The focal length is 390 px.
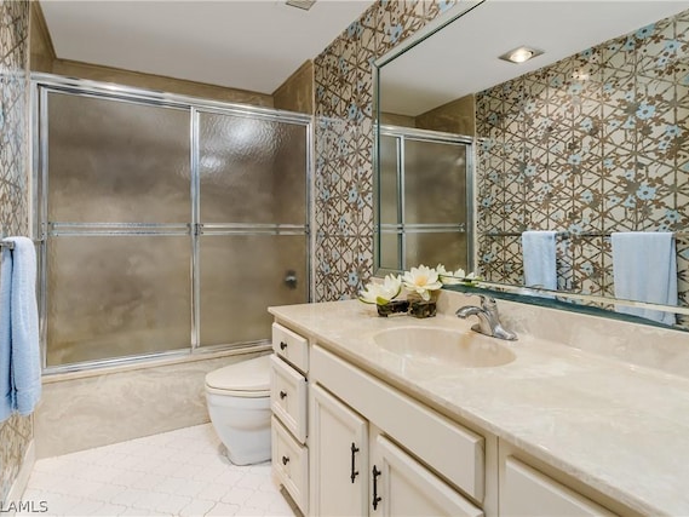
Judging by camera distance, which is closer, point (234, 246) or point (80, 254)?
point (80, 254)

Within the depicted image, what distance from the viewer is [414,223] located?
181 cm

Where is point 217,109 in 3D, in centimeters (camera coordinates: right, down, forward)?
(-77, -90, 237)

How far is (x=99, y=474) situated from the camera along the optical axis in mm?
1877

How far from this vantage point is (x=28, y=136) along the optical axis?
1.91m

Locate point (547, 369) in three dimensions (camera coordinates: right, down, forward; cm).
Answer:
(48, 26, 92)

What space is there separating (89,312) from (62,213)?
21.2 inches

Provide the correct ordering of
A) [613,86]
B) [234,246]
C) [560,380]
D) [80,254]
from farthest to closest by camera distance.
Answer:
[234,246]
[80,254]
[613,86]
[560,380]

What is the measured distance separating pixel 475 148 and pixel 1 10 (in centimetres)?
182

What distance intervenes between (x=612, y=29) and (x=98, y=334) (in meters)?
2.55

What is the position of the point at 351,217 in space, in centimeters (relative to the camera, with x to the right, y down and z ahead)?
(4, -23, 219)

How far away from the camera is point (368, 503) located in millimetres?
1038

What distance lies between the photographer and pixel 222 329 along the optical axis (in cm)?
246

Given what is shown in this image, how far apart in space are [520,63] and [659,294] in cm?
82

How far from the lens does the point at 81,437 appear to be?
2076mm

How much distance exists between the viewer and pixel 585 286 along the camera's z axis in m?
1.08

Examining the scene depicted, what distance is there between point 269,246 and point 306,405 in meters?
1.36

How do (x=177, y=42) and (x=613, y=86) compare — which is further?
(x=177, y=42)

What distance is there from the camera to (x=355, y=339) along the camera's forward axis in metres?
1.19

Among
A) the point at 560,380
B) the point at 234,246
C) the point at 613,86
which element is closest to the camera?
the point at 560,380

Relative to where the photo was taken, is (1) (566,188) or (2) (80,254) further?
(2) (80,254)

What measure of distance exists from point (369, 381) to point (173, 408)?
1.75 metres

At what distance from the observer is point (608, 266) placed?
1032 millimetres
